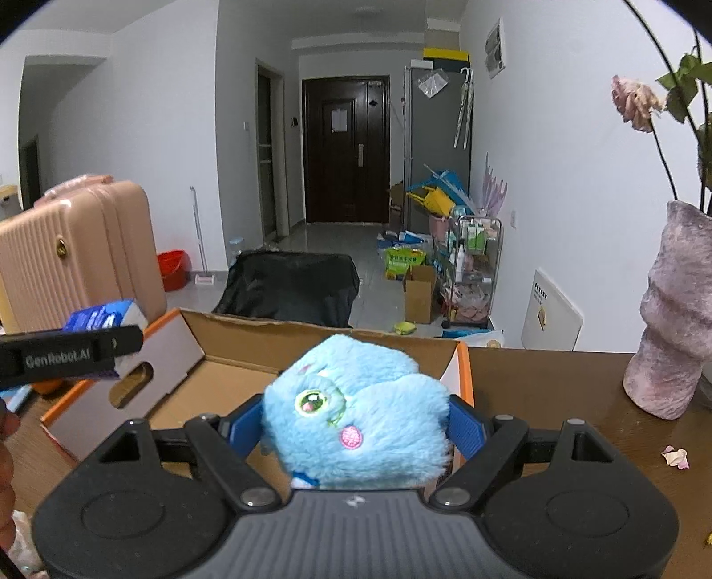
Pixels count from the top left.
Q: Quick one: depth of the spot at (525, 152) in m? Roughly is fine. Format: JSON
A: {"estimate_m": 1.2}
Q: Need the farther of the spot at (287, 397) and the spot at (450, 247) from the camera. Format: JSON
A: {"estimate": "spot at (450, 247)"}
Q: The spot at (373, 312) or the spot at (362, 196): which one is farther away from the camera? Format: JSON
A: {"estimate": "spot at (362, 196)"}
